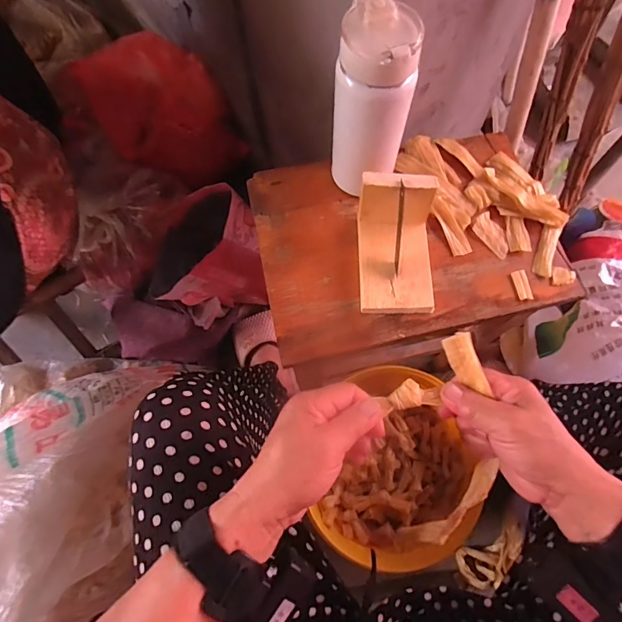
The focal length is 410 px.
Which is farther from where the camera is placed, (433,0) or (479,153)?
(479,153)

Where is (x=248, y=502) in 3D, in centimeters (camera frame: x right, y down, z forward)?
(-3.9, 12.3, 28.2)

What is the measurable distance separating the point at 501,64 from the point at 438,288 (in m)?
0.34

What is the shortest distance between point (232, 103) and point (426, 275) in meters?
0.54

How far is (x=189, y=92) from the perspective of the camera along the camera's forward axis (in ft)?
2.49

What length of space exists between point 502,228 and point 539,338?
335 mm

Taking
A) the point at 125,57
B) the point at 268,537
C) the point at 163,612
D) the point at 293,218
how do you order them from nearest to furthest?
the point at 163,612
the point at 268,537
the point at 293,218
the point at 125,57

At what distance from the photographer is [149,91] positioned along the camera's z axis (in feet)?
2.49

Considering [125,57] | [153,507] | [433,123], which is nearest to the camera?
[153,507]

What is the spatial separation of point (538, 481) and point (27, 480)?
569 mm

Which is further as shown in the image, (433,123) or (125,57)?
(125,57)

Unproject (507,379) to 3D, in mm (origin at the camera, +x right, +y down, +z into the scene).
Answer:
(156, 53, 318)

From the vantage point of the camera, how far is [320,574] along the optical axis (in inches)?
15.58

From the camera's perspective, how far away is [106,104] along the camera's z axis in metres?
0.77

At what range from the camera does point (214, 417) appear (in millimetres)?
391

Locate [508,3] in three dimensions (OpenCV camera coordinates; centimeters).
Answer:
(22.2, -34.5, 42.6)

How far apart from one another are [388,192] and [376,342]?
15.2cm

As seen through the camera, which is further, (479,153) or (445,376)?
(445,376)

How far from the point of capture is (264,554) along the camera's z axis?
0.29m

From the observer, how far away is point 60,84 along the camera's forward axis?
0.81 m

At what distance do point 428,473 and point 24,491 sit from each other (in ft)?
1.72

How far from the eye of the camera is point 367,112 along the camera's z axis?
35.9cm

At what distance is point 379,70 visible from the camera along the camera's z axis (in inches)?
12.52
